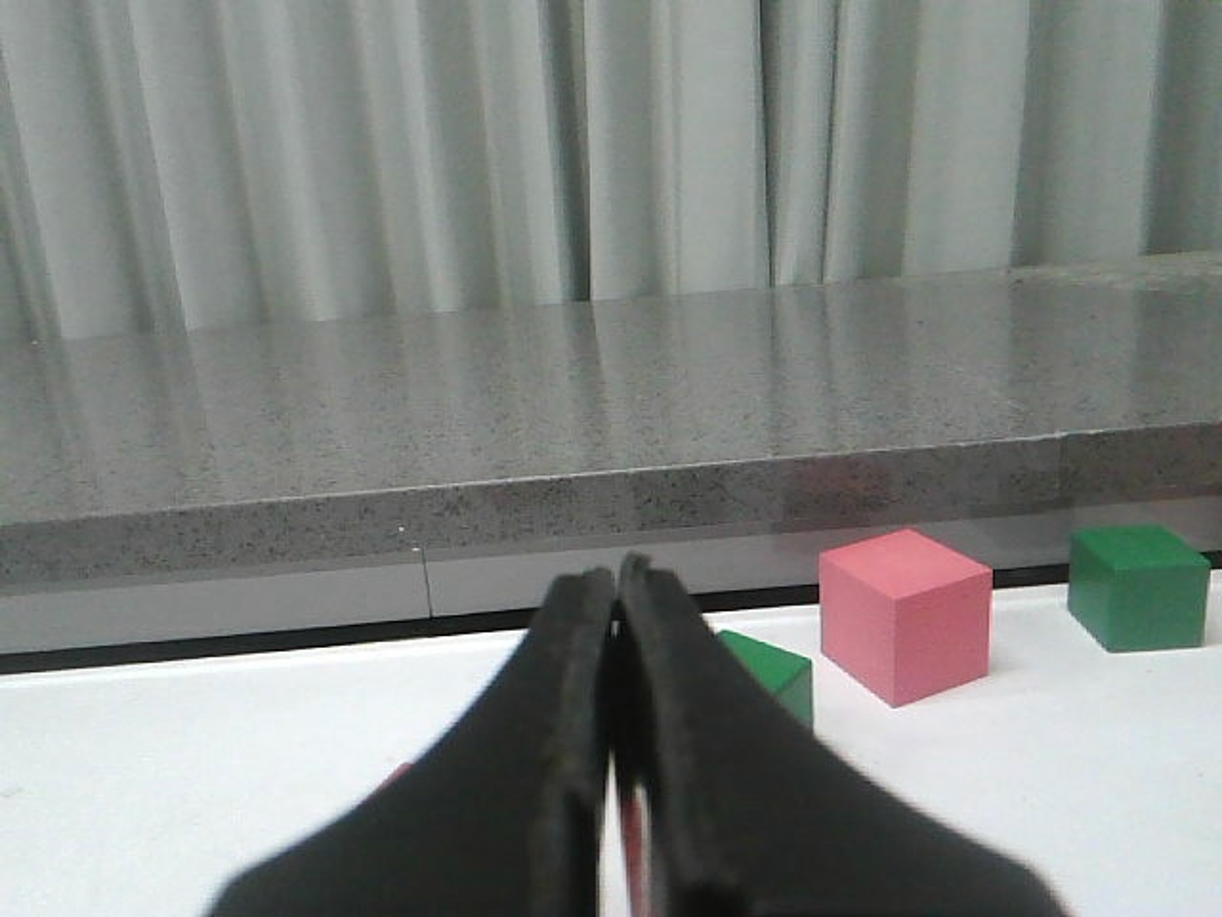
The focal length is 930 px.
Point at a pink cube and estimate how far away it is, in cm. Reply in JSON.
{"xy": [905, 600], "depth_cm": 45.3}
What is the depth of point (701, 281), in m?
1.13
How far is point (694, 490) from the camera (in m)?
0.54
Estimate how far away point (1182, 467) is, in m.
0.55
